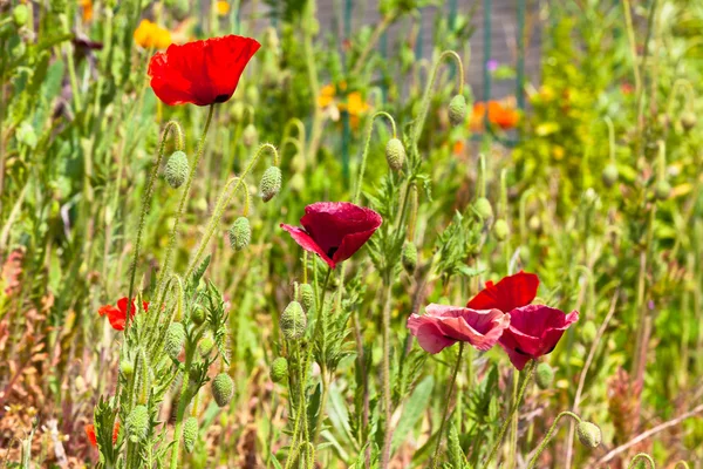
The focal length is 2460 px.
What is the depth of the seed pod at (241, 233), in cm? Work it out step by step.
Opposite edges: (240, 216), (240, 249)
Actual size ≈ 2.0 cm
Apparent size = 249 - 216 = 33 px
Distance = focal length · actual size / apparent size = 2460 · 2.0 / 33 = 149.1 cm
